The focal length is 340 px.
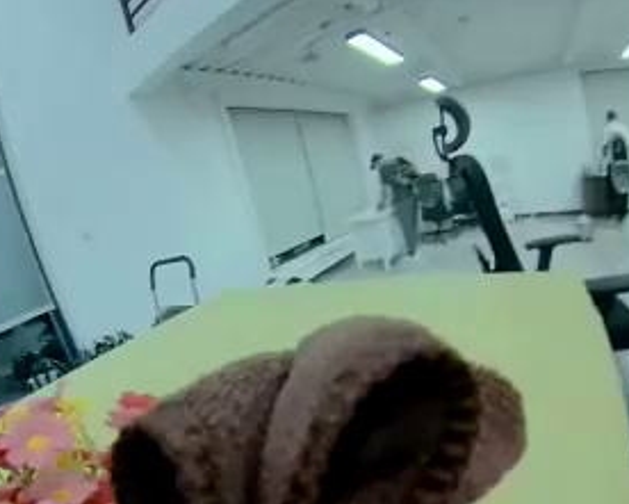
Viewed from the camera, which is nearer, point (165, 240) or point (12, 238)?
point (12, 238)

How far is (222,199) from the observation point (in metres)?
3.873

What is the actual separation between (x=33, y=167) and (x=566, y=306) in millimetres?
3207

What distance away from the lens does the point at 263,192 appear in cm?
466.6

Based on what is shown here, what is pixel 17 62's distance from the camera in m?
2.118

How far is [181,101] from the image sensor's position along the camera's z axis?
3509mm

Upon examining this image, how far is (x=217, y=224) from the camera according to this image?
379.4 centimetres

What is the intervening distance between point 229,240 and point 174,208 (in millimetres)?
784

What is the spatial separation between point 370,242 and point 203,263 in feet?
8.231

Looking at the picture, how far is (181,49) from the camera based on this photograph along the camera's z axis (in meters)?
2.546

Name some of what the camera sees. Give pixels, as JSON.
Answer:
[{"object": "cloth", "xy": [315, 470]}, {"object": "flowers", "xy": [42, 448]}]

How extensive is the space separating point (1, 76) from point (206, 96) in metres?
2.162

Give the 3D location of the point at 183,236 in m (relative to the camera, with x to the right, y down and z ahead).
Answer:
(-1.325, -0.194, 3.387)

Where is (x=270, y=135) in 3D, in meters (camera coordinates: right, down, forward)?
(-0.596, -1.657, 4.878)

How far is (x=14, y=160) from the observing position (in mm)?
2130

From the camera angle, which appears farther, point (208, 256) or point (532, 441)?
point (208, 256)

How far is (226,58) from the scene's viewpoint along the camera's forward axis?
3559 mm

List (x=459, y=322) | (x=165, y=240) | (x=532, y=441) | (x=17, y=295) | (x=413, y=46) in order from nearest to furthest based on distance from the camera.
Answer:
(x=532, y=441), (x=459, y=322), (x=17, y=295), (x=165, y=240), (x=413, y=46)
